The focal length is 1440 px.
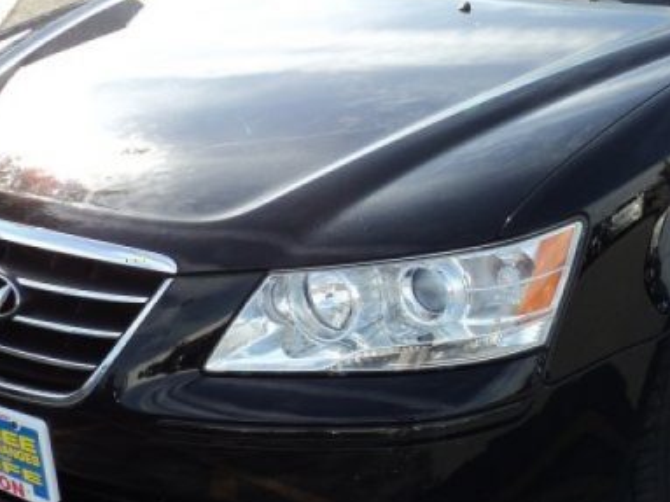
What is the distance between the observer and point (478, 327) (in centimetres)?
244

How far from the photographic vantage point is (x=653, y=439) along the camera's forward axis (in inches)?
106

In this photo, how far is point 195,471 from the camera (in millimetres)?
2494

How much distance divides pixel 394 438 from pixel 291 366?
212 millimetres

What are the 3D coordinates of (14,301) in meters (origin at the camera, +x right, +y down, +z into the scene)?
(-0.57, 0.09, 2.65)

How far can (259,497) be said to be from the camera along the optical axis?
2.48 metres

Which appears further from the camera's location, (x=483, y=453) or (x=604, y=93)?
(x=604, y=93)

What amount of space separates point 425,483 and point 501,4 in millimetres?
1440

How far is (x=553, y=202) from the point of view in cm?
251

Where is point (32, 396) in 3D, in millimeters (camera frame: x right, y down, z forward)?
(-530, 254, 2623)

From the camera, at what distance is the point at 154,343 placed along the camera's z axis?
2491 millimetres

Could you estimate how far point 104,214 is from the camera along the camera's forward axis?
8.49 ft

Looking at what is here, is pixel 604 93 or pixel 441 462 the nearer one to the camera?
pixel 441 462

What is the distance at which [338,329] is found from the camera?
8.07 ft

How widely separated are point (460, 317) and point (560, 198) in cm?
29

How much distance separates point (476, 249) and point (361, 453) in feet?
1.28

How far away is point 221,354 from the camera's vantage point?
8.11 ft

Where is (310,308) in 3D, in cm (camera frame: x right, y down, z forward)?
(-4, 10, 246)

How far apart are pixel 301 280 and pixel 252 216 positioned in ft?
0.51

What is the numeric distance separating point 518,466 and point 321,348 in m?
0.39
